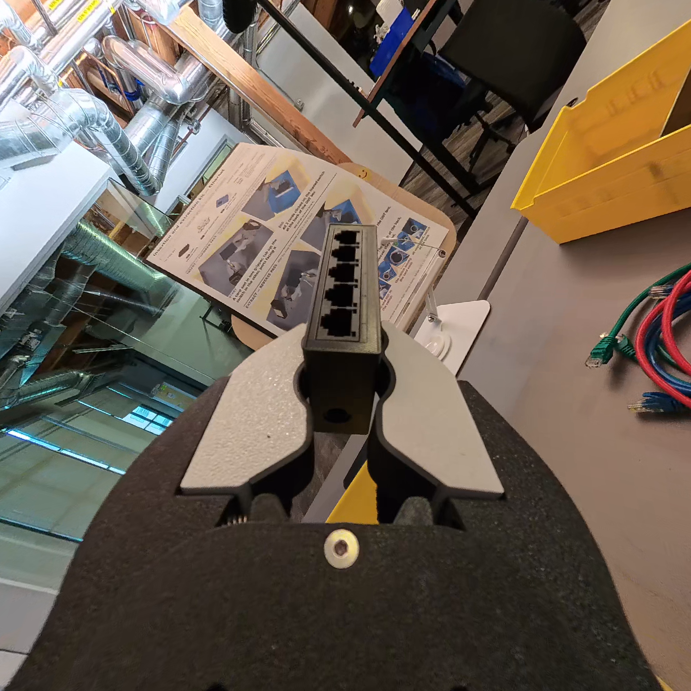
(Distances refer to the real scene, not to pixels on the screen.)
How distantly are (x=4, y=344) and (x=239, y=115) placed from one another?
363.4 cm

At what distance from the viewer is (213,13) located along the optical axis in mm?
2574

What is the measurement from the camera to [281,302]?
1.400 ft

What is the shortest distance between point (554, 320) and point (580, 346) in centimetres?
5.8

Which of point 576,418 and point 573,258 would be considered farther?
point 573,258

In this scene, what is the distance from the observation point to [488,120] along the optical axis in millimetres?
3098

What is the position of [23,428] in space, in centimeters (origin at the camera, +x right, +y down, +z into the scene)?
(-459.4, 118.4, 413.7)

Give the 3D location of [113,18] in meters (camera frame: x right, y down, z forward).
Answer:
(-1.973, -2.781, 2.465)

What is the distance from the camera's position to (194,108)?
3335mm

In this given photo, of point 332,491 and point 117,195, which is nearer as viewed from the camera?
point 332,491

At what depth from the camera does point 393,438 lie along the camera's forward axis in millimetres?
73

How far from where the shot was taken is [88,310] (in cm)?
474.0

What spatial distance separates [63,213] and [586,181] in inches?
118.25

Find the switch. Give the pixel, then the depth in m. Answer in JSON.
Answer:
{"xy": [346, 329], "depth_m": 0.100}

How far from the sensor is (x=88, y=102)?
1995mm

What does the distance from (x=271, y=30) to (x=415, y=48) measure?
3.771m

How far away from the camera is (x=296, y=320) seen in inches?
16.75

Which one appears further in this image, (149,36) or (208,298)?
(149,36)
